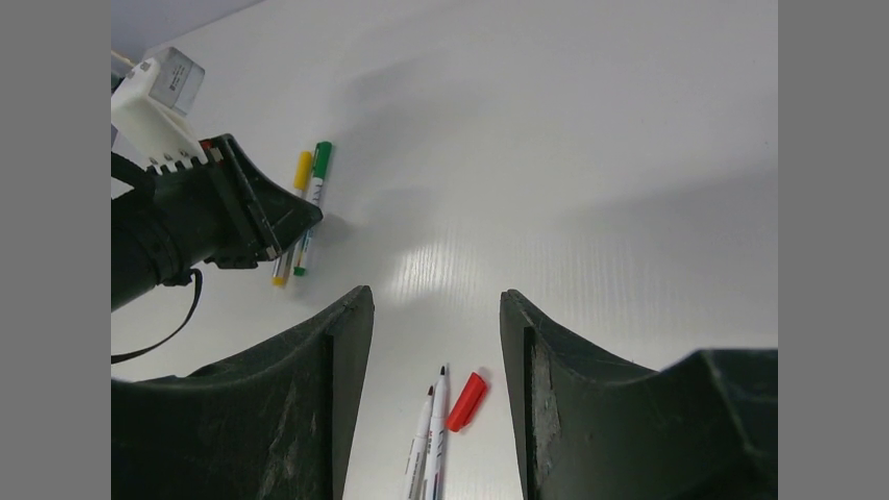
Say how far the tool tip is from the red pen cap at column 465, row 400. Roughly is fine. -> 16 cm from the fingertips.
